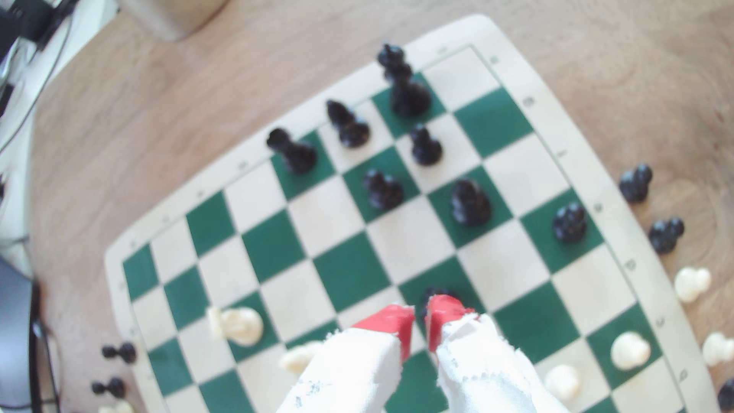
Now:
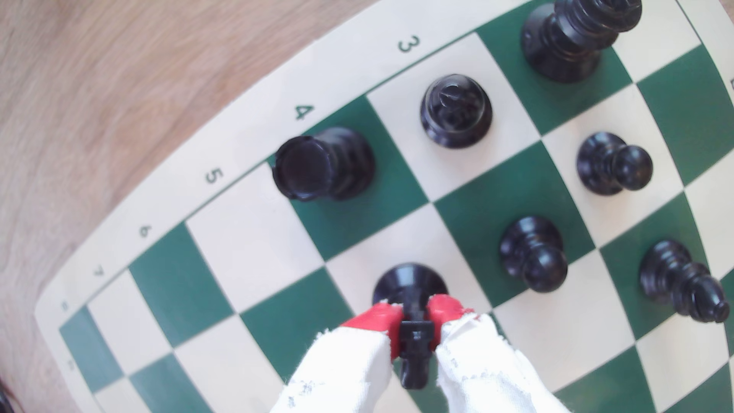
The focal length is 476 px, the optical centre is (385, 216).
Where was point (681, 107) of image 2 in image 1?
[482, 120]
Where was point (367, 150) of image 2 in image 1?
[313, 150]
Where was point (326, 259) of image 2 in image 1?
[288, 203]
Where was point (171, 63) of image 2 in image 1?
[231, 114]
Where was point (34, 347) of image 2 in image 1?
[93, 280]
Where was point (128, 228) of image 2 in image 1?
[191, 193]
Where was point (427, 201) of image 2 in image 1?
[338, 174]
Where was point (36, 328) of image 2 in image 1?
[101, 265]
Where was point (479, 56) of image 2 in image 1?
[370, 109]
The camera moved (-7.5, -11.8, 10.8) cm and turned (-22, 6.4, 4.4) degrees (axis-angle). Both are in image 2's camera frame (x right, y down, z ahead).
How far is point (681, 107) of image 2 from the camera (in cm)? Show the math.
Match in image 1: (482, 120)
Lens distortion: too large to triangulate
Depth by eye ≈ 11.8 cm
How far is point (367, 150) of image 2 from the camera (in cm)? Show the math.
Match in image 1: (313, 150)
Lens distortion: small
Without the rotation = (313, 150) rotated by (22, -6.4, -4.4) degrees = (229, -53)
Parallax in y = -53 − 150 = -203 px
Pixels from centre = -53 − 216 = -269 px
Depth = (focal length × move down − pixels from centre × move ahead) / parallax = (476 × (-11.8) − (-269) × 10.8) / (-203) = (-5616.8 − (-2905.2)) / (-203) = -2711.6 / (-203) = 13.4 cm
